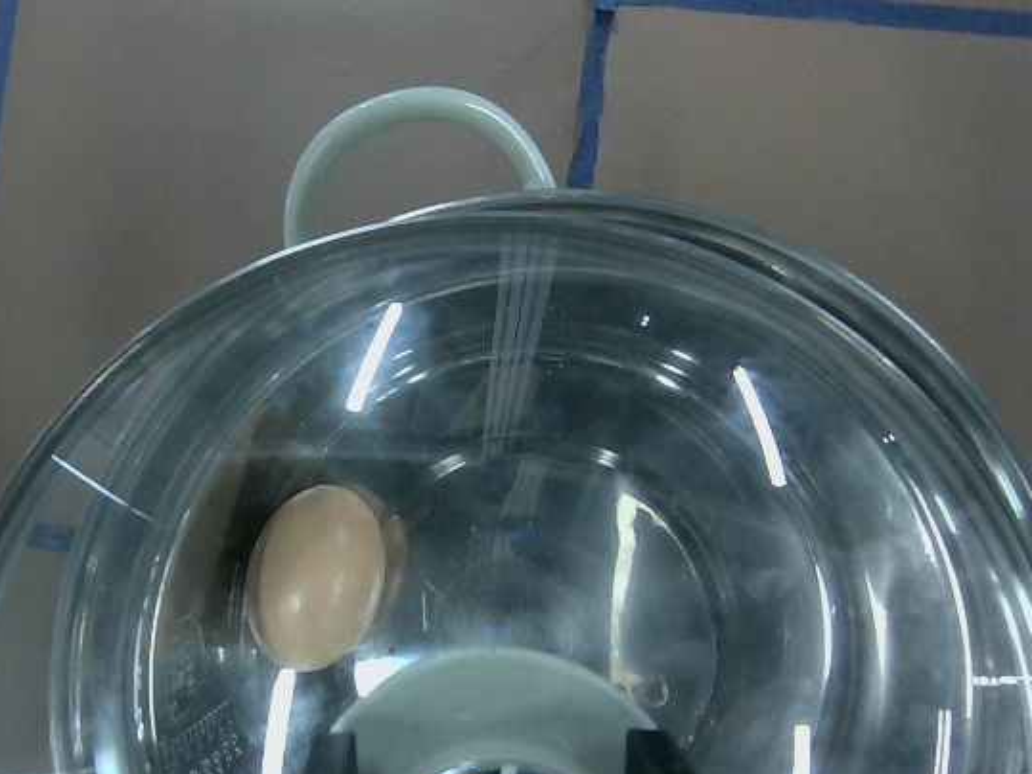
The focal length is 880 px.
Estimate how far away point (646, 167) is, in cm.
33.9
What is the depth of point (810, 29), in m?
0.335
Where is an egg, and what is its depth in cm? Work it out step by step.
Position in the image: (318, 577)
Opposite edges: (267, 656), (370, 495)
Span in pixels = sqrt((370 - 267)^2 + (656 - 495)^2) = 191 px
Real span ≈ 5.7 cm
Depth = focal length * real span / span in pixels = 880 * 5.7 / 191 = 26.3 cm
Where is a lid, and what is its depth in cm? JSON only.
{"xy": [667, 577], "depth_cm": 28.2}
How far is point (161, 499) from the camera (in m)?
0.216
